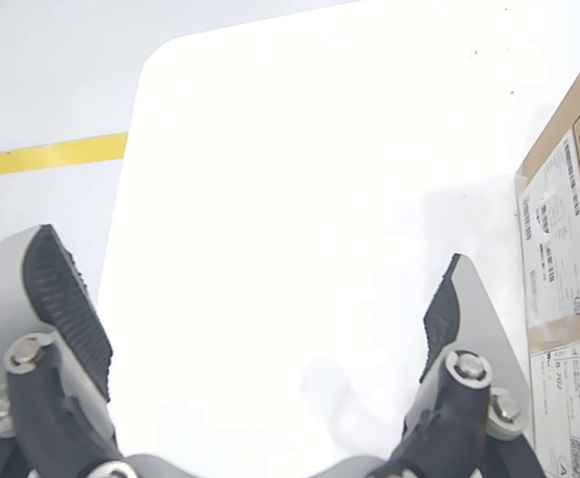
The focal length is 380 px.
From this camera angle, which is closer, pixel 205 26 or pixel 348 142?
pixel 348 142

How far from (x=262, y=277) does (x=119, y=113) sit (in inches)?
48.49

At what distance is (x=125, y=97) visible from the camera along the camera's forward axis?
4.371 feet

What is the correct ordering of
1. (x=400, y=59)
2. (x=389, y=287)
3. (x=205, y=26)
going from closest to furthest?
(x=389, y=287) < (x=400, y=59) < (x=205, y=26)

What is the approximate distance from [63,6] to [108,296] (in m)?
1.862

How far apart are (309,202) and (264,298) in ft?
0.324

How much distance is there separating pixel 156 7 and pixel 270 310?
5.176ft

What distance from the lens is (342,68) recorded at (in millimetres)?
401

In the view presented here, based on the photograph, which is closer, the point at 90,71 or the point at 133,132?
the point at 133,132

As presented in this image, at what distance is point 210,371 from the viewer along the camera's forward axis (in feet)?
1.068

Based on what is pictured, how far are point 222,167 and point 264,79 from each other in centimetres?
11.3

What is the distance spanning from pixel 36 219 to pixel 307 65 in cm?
122.1

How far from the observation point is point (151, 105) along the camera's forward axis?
44.3 centimetres

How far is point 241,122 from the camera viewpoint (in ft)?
1.332

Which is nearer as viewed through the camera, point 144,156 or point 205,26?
point 144,156

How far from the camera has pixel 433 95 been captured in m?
0.369

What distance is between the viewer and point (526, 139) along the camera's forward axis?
337 mm

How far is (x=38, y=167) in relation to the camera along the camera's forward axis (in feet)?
4.317

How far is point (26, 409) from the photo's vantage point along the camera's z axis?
6.8 centimetres

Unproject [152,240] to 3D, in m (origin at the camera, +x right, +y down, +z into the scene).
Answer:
(-0.141, 0.002, 0.382)

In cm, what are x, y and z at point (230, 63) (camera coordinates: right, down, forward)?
(-6.9, -20.5, 43.6)

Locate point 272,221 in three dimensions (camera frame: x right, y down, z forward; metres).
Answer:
(-0.017, -0.016, 0.362)

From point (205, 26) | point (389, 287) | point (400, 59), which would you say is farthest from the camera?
point (205, 26)
